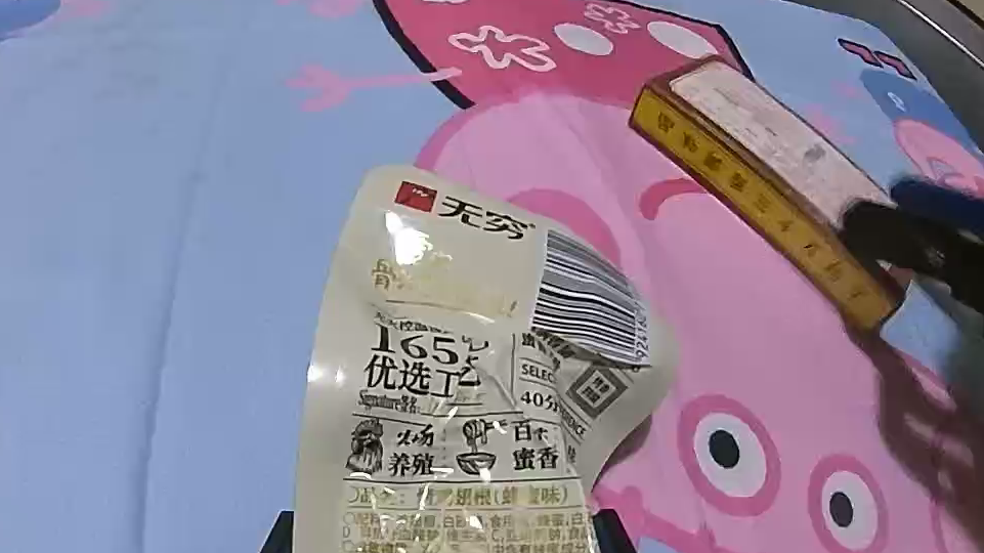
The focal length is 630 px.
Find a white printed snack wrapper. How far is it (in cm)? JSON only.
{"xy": [455, 399], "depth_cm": 11.1}
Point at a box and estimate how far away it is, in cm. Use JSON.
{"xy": [752, 154], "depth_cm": 19.5}
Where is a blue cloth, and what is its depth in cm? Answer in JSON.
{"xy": [45, 328], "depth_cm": 14.2}
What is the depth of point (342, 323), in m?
0.117
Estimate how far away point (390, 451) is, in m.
0.104
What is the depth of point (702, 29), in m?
0.302
